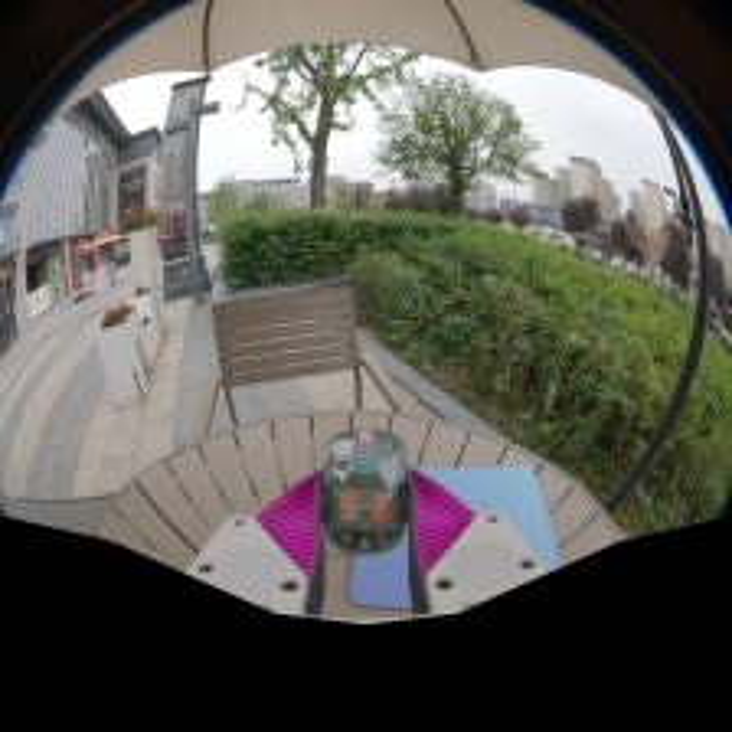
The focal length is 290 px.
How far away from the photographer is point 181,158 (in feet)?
10.187

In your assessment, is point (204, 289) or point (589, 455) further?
point (204, 289)

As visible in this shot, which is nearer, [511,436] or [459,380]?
[511,436]

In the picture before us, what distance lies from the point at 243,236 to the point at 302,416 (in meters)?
2.883

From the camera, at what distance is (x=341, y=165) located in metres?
4.250

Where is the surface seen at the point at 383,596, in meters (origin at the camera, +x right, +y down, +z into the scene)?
(0.019, 0.248, 0.229)

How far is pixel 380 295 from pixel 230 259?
5.889ft

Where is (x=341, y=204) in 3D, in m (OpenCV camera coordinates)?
(-0.461, -2.968, 4.688)

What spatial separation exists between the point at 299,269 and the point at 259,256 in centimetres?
49.4

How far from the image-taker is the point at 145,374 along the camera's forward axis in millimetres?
1883

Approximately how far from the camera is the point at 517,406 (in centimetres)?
151.8

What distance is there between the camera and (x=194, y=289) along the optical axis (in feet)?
12.666

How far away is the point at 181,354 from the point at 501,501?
289.3cm

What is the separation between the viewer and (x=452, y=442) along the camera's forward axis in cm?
44.7

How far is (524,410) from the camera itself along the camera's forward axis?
148.4 centimetres

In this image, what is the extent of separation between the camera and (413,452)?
43.2cm

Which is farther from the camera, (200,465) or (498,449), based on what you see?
(498,449)

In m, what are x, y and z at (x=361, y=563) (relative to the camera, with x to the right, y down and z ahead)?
(-0.006, 0.226, 0.268)

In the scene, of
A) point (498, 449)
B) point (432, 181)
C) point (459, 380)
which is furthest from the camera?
point (432, 181)

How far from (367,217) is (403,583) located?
142.99 inches

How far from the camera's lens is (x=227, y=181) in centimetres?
375.4

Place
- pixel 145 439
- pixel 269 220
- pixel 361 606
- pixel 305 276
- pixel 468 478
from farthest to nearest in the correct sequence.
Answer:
pixel 305 276 → pixel 269 220 → pixel 145 439 → pixel 468 478 → pixel 361 606

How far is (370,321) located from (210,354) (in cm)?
154.6
